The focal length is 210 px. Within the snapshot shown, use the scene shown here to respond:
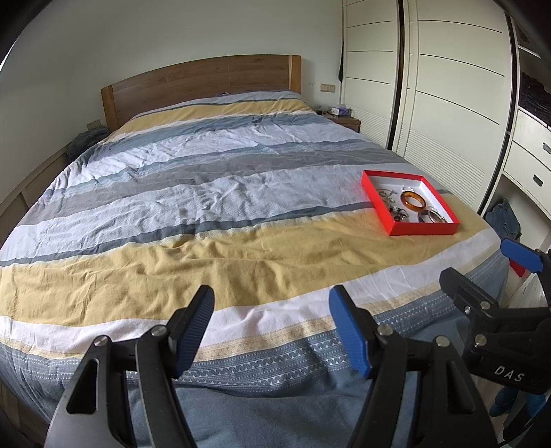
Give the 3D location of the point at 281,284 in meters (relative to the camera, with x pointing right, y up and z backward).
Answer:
(0.008, -0.087, -0.296)

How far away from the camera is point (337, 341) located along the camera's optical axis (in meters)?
0.21

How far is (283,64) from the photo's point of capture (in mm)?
1546

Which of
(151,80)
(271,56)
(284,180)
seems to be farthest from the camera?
(271,56)

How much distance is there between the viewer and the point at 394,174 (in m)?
0.51

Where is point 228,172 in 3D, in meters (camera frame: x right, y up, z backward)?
(-0.129, 0.144, -0.571)

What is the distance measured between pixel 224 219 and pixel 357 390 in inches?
14.23

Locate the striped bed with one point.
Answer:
(191, 213)

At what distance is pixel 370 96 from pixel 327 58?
0.63m

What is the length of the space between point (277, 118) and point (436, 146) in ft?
3.46

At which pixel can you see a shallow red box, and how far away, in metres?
(423,229), 0.363 metres

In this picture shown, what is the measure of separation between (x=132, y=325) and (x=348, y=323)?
279 mm

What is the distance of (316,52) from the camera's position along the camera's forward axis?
5.118 ft

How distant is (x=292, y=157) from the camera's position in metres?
0.64

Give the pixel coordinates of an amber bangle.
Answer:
(413,201)

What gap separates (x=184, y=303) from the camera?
258mm

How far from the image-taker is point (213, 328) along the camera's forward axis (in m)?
0.23

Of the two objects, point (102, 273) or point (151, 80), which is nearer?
point (102, 273)

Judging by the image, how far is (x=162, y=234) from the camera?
36.4 cm

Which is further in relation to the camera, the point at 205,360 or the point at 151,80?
the point at 151,80
